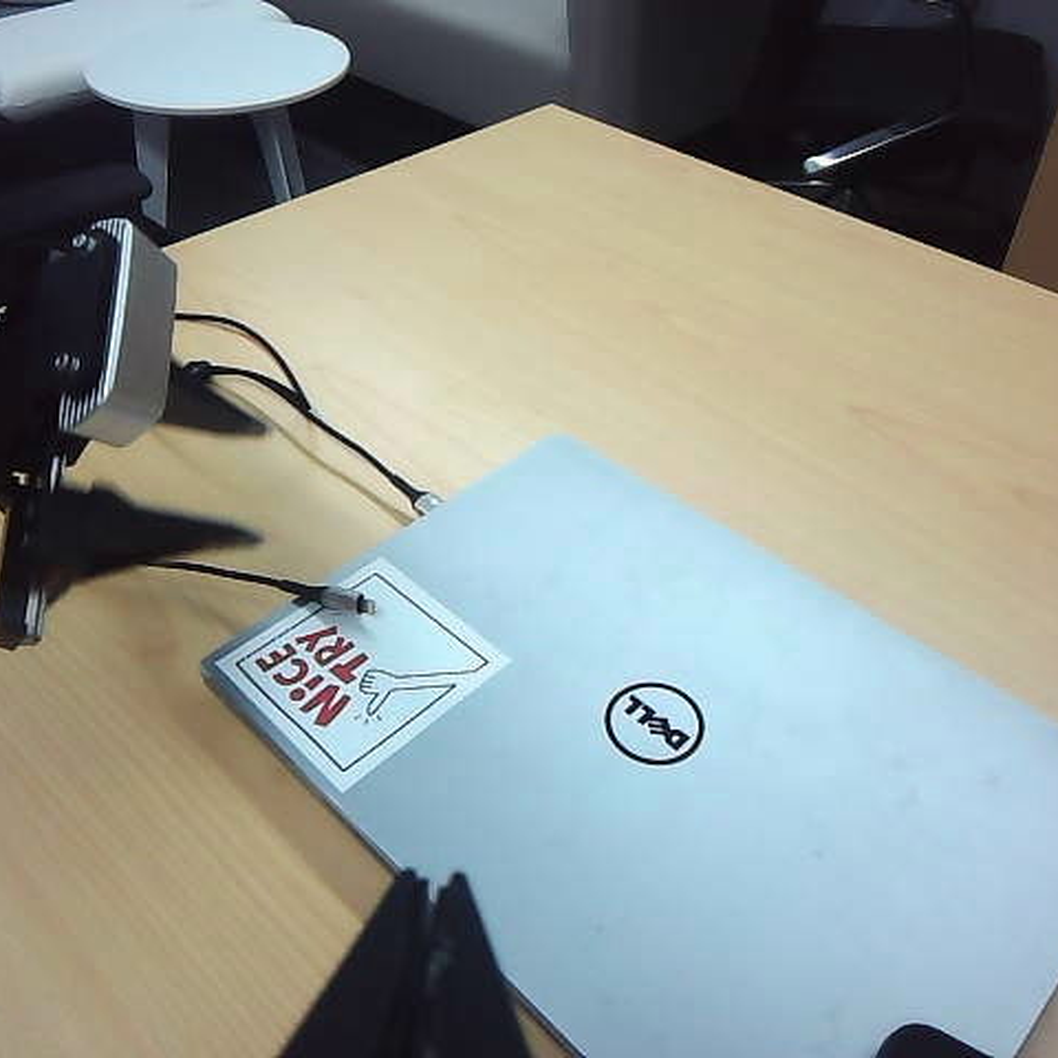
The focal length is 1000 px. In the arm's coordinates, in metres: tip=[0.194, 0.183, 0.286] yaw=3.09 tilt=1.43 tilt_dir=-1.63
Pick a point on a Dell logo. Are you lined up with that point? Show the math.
Dell logo: at (653, 717)
Where the gripper would land if lowered straight down: below the image
Error right in the image ~ 0.065 m
Error up in the image ~ 0.217 m
Image right, in the arm's axes = (cos(yaw), sin(yaw)) = (cos(3.09), sin(3.09)) = (-0.999, 0.052)
Image up, in the arm's axes = (-sin(yaw), cos(yaw)) = (-0.052, -0.999)
Move = error right * image right + error up * image up = 0.065 * (-0.999, 0.052) + 0.217 * (-0.052, -0.999) = (-0.076, -0.213) m
New position = tip + move = (0.194, 0.183) + (-0.076, -0.213) = (0.118, -0.030) m
Length of the move = sqrt((-0.076)**2 + (-0.213)**2) = 0.226 m
Lined up (within 0.02 m)? 0.226 >= 0.02, so no
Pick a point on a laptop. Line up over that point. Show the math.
Laptop: at (746, 825)
Where the gripper would land if lowered straight down: below the image
Error right in the image ~ 0.096 m
Error up in the image ~ 0.169 m
Image right, in the arm's axes = (cos(yaw), sin(yaw)) = (cos(3.09), sin(3.09)) = (-0.999, 0.052)
Image up, in the arm's axes = (-sin(yaw), cos(yaw)) = (-0.052, -0.999)
Move = error right * image right + error up * image up = 0.096 * (-0.999, 0.052) + 0.169 * (-0.052, -0.999) = (-0.105, -0.164) m
New position = tip + move = (0.194, 0.183) + (-0.105, -0.164) = (0.089, 0.019) m
Length of the move = sqrt((-0.105)**2 + (-0.164)**2) = 0.195 m
Lined up already (within 0.02 m)? 0.195 >= 0.02, so no
